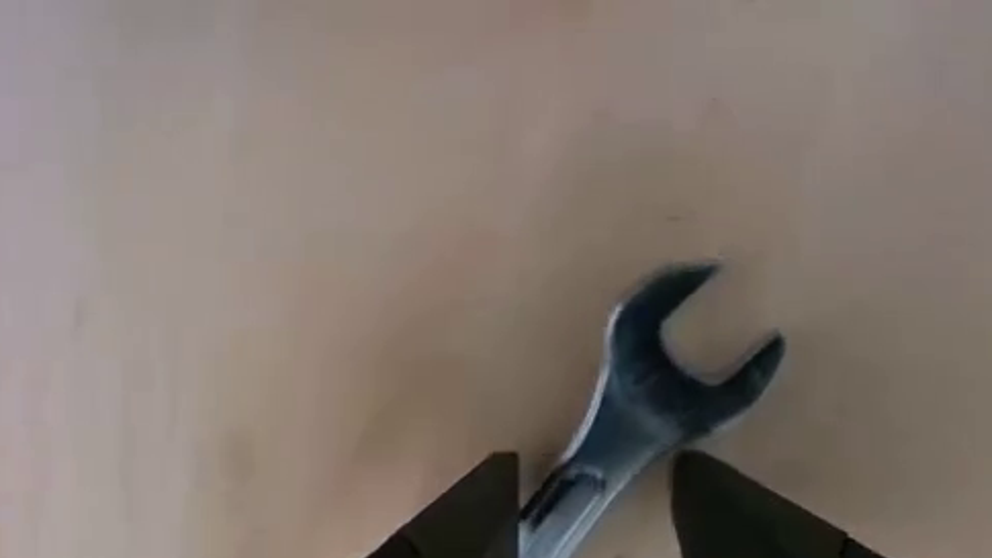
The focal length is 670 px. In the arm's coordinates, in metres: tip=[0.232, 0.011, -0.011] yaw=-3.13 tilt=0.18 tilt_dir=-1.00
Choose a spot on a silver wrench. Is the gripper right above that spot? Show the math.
Silver wrench: at (657, 407)
Spot straight below the gripper: (608, 489)
Offset right in the image ~ 0.007 m
Offset up in the image ~ 0.016 m
Image right, in the arm's axes = (cos(yaw), sin(yaw)) = (cos(-3.13), sin(-3.13)) = (-1.000, -0.012)
Image up, in the arm's axes = (-sin(yaw), cos(yaw)) = (0.012, -1.000)
Move = offset right * image right + offset up * image up = 0.007 * (-1.000, -0.012) + 0.016 * (0.012, -1.000) = (-0.007, -0.016) m
Goal = tip + move = (0.232, 0.011) + (-0.007, -0.016) = (0.225, -0.005) m
Distance to move = sqrt((-0.007)**2 + (-0.016)**2) = 0.017 m
Lined up (within 0.02 m)? 0.017 < 0.02, so yes
